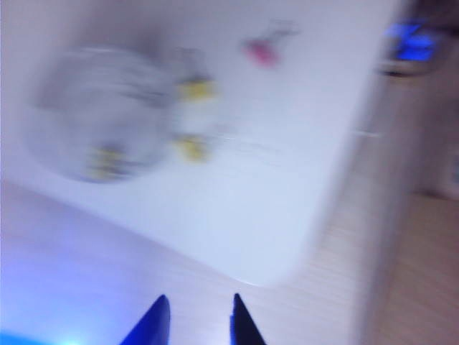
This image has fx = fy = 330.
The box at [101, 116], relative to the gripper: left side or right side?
left
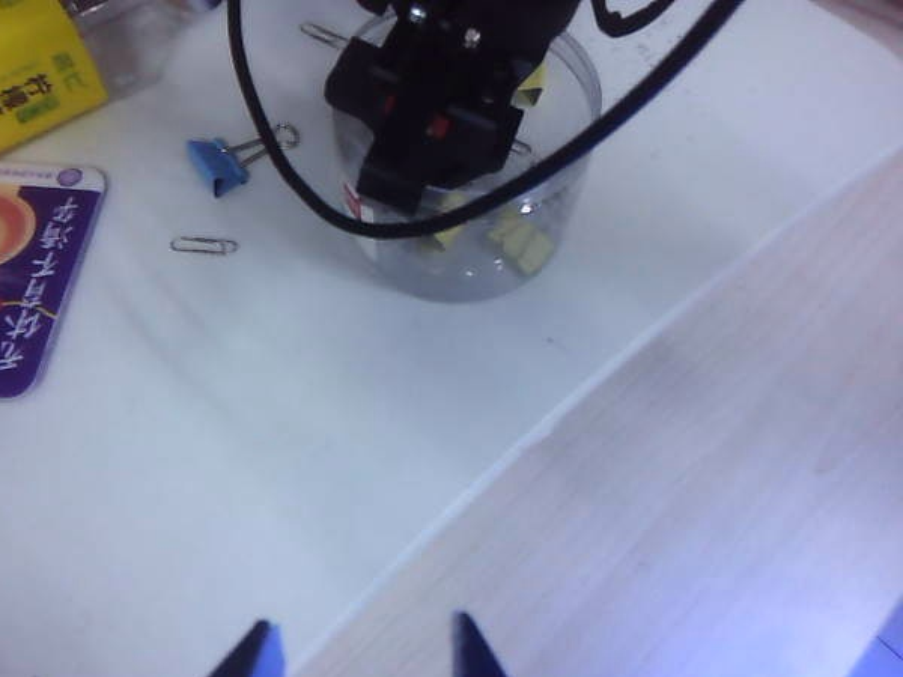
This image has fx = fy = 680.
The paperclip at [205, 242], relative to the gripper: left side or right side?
left
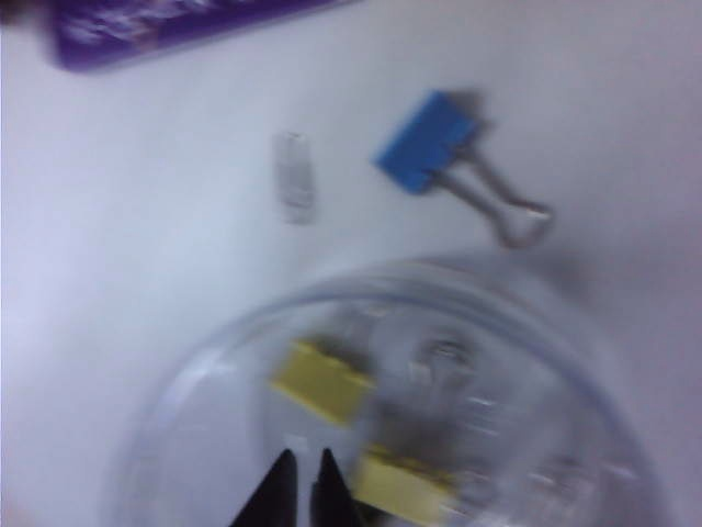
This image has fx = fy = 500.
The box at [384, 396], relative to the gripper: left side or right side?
right
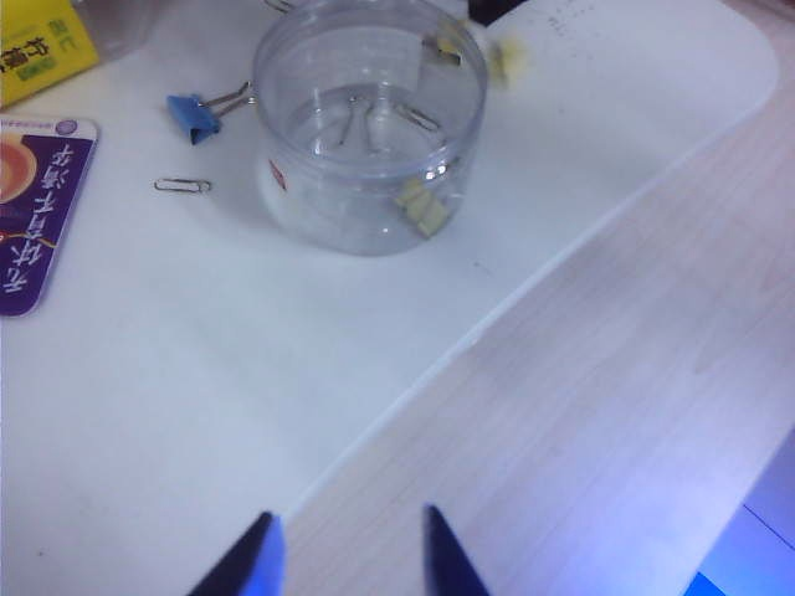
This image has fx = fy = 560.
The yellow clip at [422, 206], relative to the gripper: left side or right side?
right
